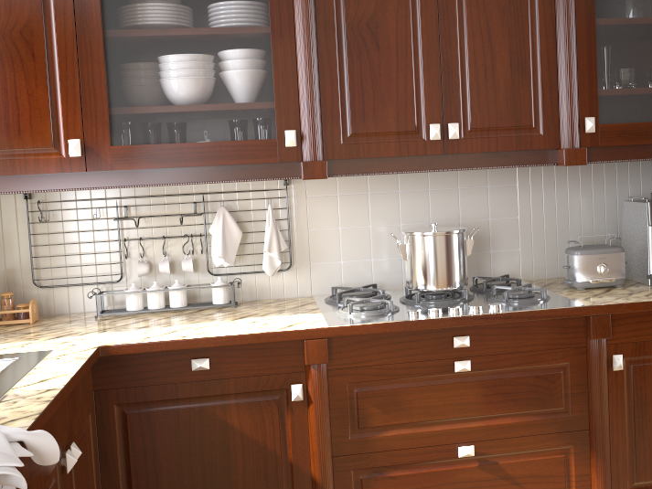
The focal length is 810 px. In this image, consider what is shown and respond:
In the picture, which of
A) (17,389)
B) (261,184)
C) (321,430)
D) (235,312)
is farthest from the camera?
(261,184)

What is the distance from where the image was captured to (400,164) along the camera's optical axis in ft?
8.45

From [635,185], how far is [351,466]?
5.20 ft

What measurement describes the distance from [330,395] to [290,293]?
63 centimetres

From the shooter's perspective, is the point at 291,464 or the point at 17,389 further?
the point at 291,464

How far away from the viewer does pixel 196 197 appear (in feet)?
9.73

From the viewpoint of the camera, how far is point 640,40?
260cm

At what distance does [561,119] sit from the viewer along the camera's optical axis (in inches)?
102

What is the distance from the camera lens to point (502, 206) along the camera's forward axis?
3.07 metres

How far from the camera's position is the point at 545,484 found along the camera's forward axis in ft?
8.44

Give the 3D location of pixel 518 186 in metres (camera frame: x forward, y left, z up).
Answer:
(3.07, -0.74, 0.22)

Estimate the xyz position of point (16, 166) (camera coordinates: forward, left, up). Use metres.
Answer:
(2.45, 0.91, 0.23)

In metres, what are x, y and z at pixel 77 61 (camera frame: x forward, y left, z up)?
(2.44, 0.74, 0.54)

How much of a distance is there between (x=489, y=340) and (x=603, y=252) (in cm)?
59

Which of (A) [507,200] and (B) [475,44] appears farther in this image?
(A) [507,200]

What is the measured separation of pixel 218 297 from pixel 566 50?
1.45m

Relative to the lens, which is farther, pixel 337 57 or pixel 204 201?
pixel 204 201

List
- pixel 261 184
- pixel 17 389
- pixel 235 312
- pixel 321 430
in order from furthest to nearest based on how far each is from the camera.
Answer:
pixel 261 184 → pixel 235 312 → pixel 321 430 → pixel 17 389

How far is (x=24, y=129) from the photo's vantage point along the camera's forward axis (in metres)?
2.44

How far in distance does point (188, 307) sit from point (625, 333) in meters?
1.47

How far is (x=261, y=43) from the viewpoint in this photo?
2.49 metres

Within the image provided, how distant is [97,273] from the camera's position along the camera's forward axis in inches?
116

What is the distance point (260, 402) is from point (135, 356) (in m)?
0.39
